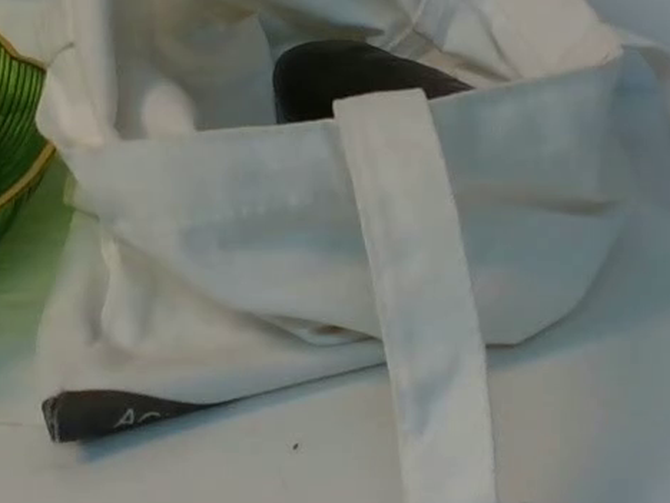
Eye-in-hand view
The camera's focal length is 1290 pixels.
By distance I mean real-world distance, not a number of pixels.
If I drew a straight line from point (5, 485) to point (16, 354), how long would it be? 55 millimetres
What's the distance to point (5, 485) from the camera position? 345 millimetres
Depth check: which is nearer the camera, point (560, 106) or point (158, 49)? Point (560, 106)
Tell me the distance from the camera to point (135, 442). 359 millimetres
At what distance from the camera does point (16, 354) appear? 390 millimetres
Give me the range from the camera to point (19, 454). 354 millimetres
